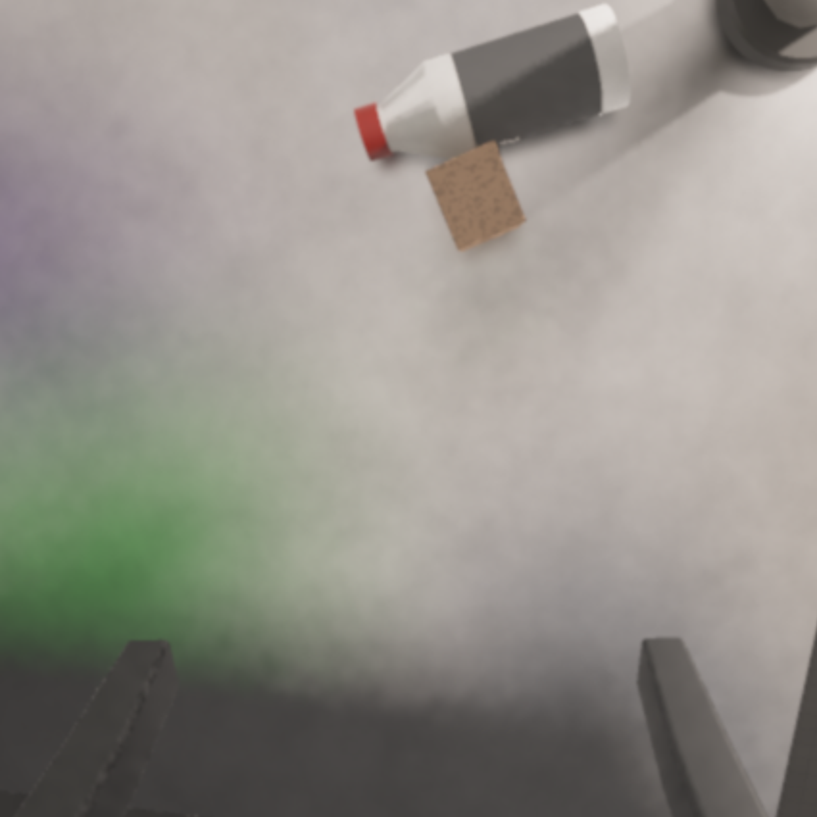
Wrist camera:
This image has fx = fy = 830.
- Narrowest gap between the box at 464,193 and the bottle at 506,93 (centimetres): 0.5
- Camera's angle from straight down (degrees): 11
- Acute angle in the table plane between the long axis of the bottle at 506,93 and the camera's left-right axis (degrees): 17
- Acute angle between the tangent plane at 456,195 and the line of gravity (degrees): 90
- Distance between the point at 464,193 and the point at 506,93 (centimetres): 7.1
